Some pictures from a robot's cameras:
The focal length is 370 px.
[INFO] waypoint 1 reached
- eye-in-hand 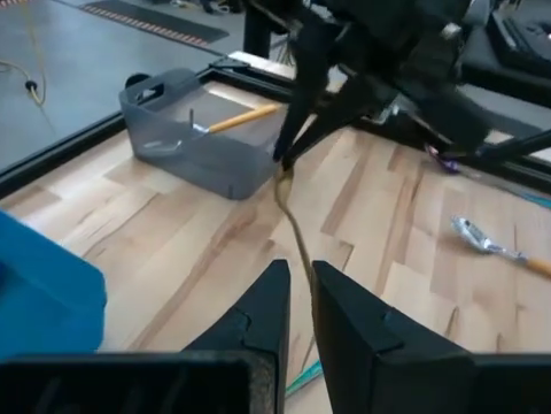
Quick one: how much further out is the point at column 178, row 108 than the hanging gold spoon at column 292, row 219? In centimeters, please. Depth-wise, the point at column 178, row 108 exceeds the hanging gold spoon at column 292, row 219 by 10.7 cm.
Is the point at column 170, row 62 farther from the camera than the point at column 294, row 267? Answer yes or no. yes
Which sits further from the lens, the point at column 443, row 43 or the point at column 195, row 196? Measured from the camera, the farther of the point at column 195, row 196 and the point at column 443, row 43 is the point at column 195, row 196.
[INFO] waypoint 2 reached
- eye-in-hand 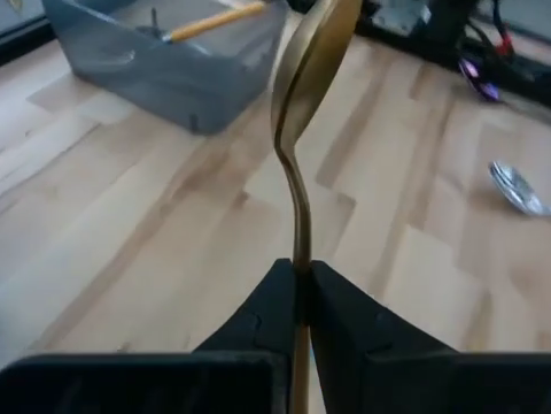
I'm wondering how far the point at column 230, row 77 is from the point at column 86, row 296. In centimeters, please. The actual distance between the point at column 86, row 296 and the point at column 230, row 77 is close to 19.3 cm.
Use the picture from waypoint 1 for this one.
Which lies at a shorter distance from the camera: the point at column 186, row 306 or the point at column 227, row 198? Of the point at column 186, row 306 and the point at column 227, row 198, nearest the camera position is the point at column 186, row 306.
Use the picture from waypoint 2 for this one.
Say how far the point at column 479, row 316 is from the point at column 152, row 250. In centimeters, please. distance from the point at column 479, row 316 to the point at column 152, row 250 is roughly 23.7 cm
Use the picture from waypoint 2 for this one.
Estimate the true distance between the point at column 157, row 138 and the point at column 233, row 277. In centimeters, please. The point at column 233, row 277 lies at a distance from the point at column 157, row 138 of about 15.0 cm.
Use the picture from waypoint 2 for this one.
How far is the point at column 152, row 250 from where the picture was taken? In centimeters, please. The point at column 152, row 250 is at a depth of 25.9 cm.
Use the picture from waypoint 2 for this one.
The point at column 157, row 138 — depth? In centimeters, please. The distance from the camera to the point at column 157, row 138 is 32.5 cm.
